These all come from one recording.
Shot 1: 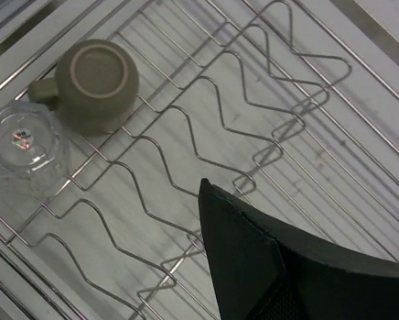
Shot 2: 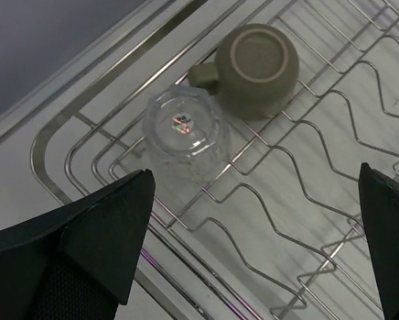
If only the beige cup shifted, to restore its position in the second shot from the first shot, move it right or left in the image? right
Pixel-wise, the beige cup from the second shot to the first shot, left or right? left
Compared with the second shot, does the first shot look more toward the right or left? right
